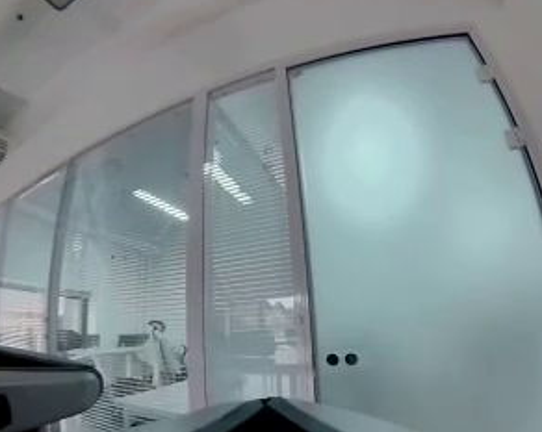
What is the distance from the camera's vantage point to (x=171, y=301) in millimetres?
1018

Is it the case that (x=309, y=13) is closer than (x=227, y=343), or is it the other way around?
(x=227, y=343)

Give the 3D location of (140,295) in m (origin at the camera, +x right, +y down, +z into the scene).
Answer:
(-0.557, 0.325, 1.084)

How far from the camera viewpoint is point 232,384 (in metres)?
0.843

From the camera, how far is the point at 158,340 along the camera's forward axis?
985 mm

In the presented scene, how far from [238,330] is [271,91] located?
985 millimetres

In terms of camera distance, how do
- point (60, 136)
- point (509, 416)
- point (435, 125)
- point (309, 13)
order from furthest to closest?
point (60, 136)
point (309, 13)
point (435, 125)
point (509, 416)

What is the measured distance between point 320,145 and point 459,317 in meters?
0.751

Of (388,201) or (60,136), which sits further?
(60,136)

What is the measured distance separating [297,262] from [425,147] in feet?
1.949

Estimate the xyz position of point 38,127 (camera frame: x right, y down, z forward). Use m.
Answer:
(-2.062, -0.866, 2.081)

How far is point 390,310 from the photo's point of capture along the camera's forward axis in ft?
2.534

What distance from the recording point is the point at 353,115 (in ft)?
3.371

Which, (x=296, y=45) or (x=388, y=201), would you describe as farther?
(x=296, y=45)

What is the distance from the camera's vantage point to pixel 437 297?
0.736 metres

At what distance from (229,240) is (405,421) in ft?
2.794

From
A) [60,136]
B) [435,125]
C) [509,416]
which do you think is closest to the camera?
[509,416]

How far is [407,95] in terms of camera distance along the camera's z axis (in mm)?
979

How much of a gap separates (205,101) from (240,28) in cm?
49.9

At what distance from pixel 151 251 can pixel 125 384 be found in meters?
0.595

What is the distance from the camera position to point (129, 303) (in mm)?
1094

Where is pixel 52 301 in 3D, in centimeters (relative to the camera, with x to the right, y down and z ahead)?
(-125.3, 44.6, 131.1)

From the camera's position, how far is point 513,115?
0.798m
